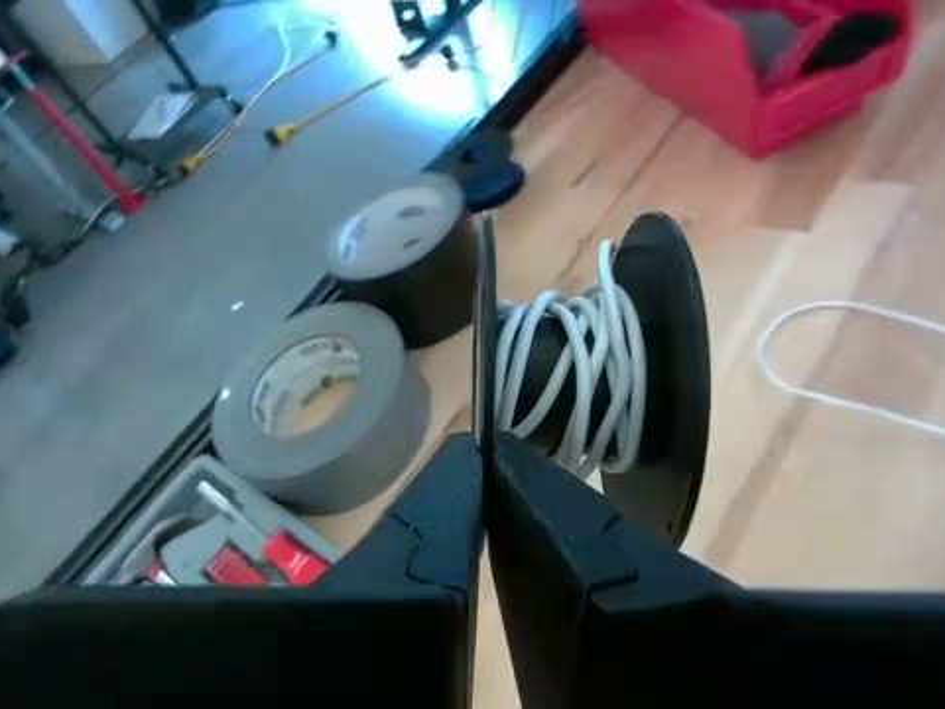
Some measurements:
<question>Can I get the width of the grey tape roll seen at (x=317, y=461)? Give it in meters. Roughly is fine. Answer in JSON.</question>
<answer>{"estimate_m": 0.12}</answer>
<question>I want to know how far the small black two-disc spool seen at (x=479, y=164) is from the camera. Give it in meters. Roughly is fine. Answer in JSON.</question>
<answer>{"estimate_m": 0.52}</answer>
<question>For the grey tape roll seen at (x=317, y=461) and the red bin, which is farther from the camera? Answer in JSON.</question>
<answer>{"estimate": "red bin"}</answer>
